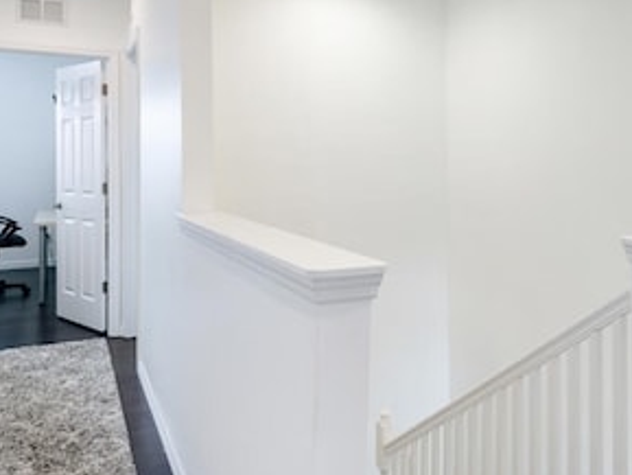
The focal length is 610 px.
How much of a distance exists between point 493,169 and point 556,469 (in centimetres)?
237

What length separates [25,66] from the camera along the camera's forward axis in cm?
761

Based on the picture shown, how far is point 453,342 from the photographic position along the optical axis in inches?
179

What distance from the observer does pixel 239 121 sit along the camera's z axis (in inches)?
156

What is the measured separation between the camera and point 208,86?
8.41ft

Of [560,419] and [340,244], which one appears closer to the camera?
[560,419]

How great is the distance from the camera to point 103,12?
15.1 feet

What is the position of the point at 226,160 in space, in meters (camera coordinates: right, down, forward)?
(-0.54, -0.50, 3.98)

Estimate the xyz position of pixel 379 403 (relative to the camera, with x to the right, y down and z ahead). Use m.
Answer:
(0.47, 1.13, 4.38)

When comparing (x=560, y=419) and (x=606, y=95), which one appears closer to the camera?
(x=560, y=419)

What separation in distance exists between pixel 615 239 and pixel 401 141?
5.82 feet

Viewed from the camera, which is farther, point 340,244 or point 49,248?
point 49,248

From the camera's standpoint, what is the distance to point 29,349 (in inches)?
186

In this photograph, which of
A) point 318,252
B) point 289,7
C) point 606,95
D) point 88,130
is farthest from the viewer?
point 88,130

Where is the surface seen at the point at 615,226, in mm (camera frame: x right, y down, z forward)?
(1605, -55, 3082)

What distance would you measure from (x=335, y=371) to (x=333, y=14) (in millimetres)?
3330

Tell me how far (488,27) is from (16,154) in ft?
19.3

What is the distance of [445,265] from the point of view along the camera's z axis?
4.59 m

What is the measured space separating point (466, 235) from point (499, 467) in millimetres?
2375

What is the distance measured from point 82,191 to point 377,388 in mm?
2797

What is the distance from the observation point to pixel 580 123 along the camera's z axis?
327 cm

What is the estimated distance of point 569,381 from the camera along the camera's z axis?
1.99 meters

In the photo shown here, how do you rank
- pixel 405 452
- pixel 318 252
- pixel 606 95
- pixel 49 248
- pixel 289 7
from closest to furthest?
pixel 318 252 → pixel 405 452 → pixel 606 95 → pixel 289 7 → pixel 49 248
